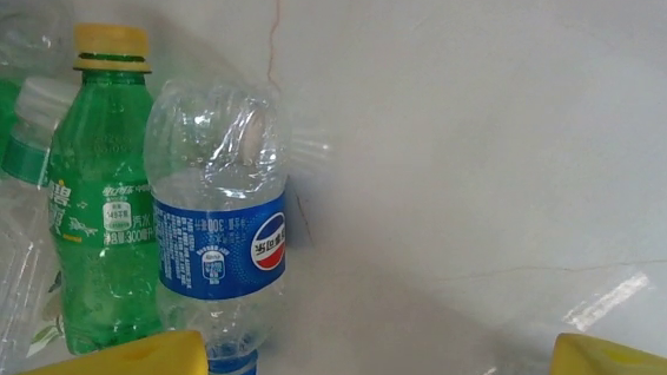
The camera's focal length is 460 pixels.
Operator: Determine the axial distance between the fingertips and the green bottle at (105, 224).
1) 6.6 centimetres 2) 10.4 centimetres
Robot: 2) 10.4 centimetres
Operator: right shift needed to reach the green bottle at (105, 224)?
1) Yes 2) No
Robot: 2) No
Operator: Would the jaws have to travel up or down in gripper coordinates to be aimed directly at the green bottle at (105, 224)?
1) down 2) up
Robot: 1) down
